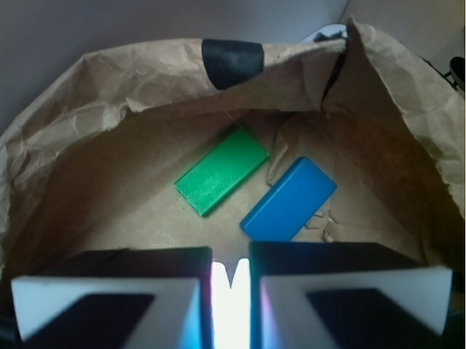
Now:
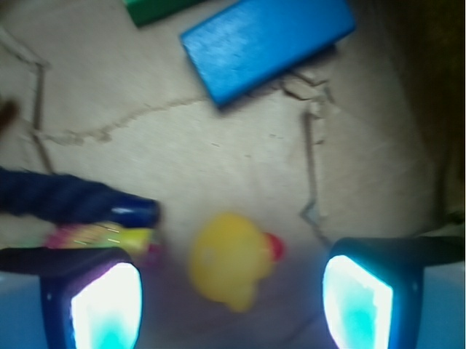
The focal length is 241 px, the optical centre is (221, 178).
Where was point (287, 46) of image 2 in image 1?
[303, 212]
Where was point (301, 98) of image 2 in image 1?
[318, 227]
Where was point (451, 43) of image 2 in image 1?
[401, 161]
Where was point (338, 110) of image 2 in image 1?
[342, 227]
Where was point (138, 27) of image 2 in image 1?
[205, 216]
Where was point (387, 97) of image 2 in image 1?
[369, 205]
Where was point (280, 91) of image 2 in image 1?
[304, 227]
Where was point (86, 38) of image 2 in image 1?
[175, 232]
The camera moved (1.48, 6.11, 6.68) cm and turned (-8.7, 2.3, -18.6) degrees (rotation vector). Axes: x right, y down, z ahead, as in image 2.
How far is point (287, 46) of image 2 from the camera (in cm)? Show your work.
Match in image 1: (303, 212)
Lens distortion: small
Corrected for the turn = (303, 212) rotated by (8.7, -2.3, 18.6) degrees = (282, 198)
Disparity in y = 198 - 46 = 152 px
Pixels from centre = 198 - 178 = 20 px
Depth = (focal length * move down - pixels from centre * move ahead) / disparity = (241 * 6.11 - 20 * 6.68) / 152 = (1472.51 - 133.6) / 152 = 1338.91 / 152 = 8.8 cm
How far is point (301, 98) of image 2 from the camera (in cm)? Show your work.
Match in image 1: (318, 227)
Lens distortion: small
Corrected for the turn = (318, 227) rotated by (8.7, -2.3, 18.6) degrees = (291, 215)
Disparity in y = 215 - 98 = 117 px
Pixels from centre = 215 - 178 = 37 px
Depth = (focal length * move down - pixels from centre * move ahead) / disparity = (241 * 6.11 - 37 * 6.68) / 117 = (1472.51 - 247.16) / 117 = 1225.35 / 117 = 10.5 cm
